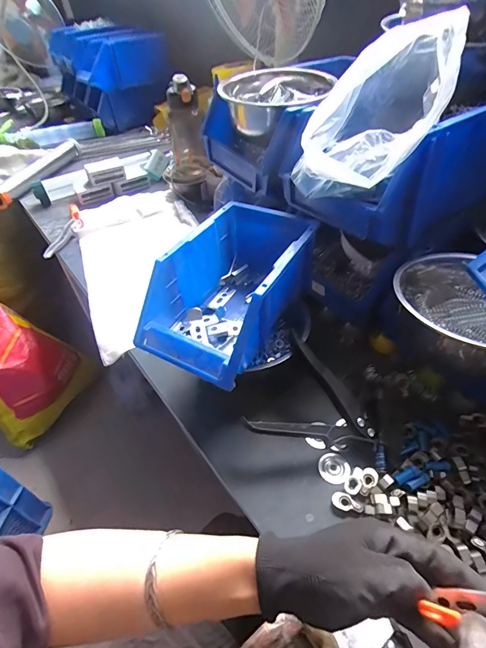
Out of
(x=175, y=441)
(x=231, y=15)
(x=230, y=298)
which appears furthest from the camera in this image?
(x=175, y=441)

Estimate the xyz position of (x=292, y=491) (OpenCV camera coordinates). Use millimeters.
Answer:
(59, 199, 429)

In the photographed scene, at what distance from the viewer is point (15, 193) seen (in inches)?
39.73

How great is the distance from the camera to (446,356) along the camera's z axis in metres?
0.437

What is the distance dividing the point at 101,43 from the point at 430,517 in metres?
1.589

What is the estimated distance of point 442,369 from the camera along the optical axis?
0.461 m

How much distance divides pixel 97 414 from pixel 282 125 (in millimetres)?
1039

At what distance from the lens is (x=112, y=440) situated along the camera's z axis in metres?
1.223

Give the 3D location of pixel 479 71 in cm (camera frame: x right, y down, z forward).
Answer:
(31.6, -33.7, 48.2)

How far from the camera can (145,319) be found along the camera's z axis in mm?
464

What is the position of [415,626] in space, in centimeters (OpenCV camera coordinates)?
(12.4, 21.7, 25.9)

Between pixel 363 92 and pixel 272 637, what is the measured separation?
1.897 feet

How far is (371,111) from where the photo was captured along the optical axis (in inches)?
18.38

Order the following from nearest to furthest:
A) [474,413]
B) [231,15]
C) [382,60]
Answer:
[382,60]
[474,413]
[231,15]

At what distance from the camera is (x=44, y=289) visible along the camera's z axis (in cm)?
124.0

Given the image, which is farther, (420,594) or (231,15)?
(231,15)

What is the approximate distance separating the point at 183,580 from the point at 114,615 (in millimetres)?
64

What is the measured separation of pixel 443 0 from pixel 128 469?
1366 mm

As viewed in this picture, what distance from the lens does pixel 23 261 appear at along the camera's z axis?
45.92 inches

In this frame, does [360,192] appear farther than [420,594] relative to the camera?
Yes

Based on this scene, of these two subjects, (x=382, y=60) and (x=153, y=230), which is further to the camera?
(x=153, y=230)

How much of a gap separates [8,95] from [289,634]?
200.5 cm

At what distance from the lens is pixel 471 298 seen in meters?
0.477
